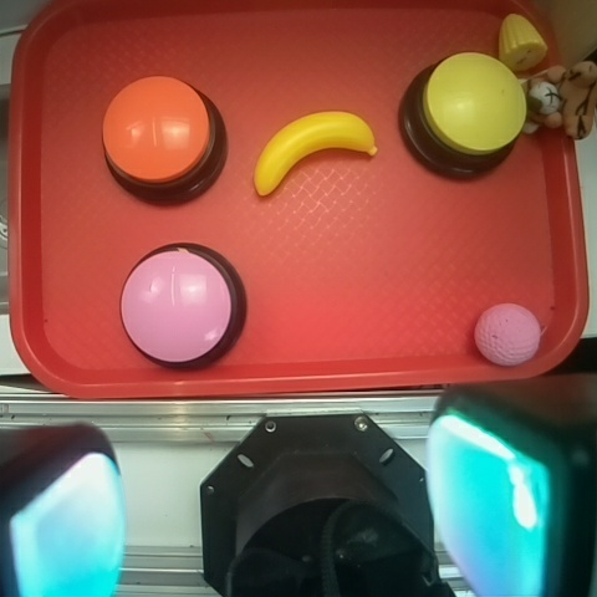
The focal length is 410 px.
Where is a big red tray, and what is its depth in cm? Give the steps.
Location: (311, 310)
Opposite edges: (10, 199), (578, 199)
Apparent size = 578 - 10 = 568 px
Actual size ≈ 40.2 cm
Distance = focal length * actual size / apparent size = 410 * 40.2 / 568 = 29.0 cm
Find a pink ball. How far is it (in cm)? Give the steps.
Location: (508, 333)
Opposite edges: (474, 335), (541, 335)
Apparent size = 541 - 474 = 67 px
Actual size ≈ 4.1 cm
Distance = focal length * actual size / apparent size = 410 * 4.1 / 67 = 25.1 cm
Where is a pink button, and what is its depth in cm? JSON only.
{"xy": [180, 305], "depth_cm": 25.3}
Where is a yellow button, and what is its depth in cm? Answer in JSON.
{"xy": [470, 106], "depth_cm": 25.6}
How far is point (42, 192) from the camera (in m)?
0.290
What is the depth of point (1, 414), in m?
0.292
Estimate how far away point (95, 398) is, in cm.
28.0
